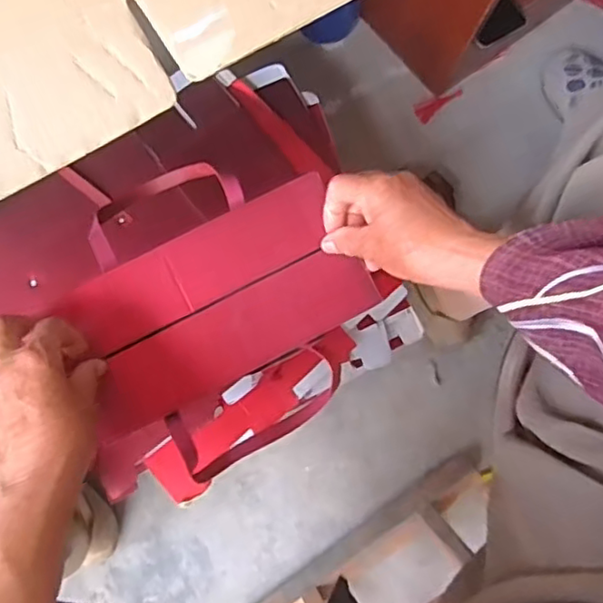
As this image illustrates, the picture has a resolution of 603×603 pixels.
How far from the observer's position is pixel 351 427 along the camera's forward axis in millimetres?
799

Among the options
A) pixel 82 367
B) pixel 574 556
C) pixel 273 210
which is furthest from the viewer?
pixel 273 210

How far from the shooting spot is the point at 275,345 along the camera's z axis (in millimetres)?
490

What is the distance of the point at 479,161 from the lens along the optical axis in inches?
33.86

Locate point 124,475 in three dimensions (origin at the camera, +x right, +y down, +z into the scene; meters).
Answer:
(-0.186, 0.181, 0.648)

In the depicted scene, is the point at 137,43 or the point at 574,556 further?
the point at 574,556

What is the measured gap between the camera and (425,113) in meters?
0.867

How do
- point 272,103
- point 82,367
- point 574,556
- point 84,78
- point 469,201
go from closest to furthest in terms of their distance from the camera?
point 84,78 < point 574,556 < point 82,367 < point 272,103 < point 469,201

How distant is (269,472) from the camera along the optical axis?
2.553ft

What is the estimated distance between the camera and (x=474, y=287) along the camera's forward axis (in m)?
0.393

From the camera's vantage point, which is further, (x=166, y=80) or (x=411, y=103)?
(x=411, y=103)

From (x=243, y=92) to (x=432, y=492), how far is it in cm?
53.6

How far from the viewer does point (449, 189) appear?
2.706 feet

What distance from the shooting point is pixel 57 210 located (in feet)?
2.174

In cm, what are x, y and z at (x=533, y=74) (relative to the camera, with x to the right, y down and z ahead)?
(33.6, -33.2, 90.2)

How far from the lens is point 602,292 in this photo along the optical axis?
338 millimetres

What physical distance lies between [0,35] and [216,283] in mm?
234

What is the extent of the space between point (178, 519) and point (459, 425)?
37.0cm

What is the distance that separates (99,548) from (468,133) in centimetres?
70.6

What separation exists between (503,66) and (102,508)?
81.9cm

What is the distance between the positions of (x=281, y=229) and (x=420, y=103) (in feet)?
1.563

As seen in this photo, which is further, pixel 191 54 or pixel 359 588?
pixel 359 588

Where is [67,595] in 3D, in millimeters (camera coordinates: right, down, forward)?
(-281, 350, 745)
